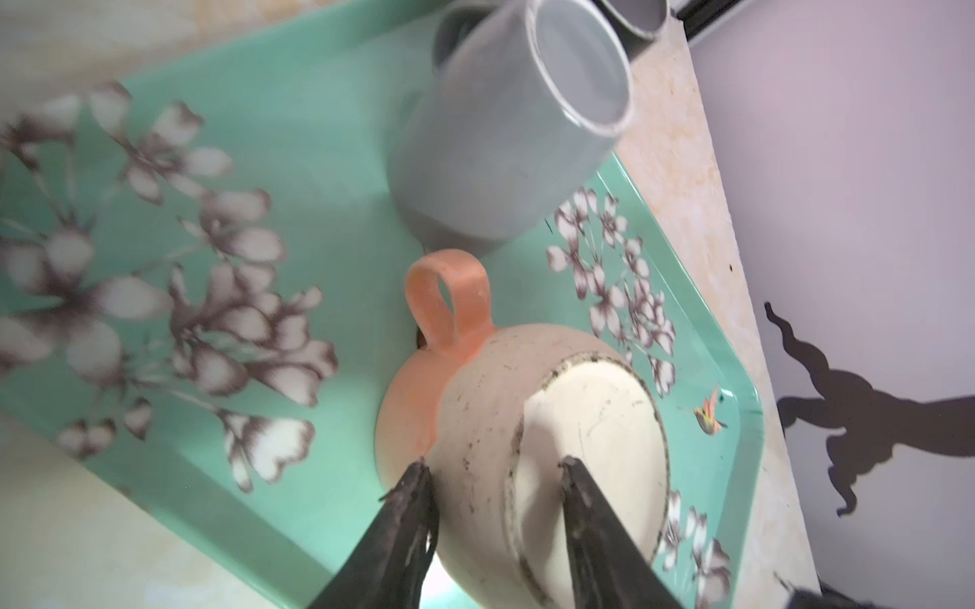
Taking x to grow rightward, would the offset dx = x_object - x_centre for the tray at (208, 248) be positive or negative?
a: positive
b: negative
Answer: b
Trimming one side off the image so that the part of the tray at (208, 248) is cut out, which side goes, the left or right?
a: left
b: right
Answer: a
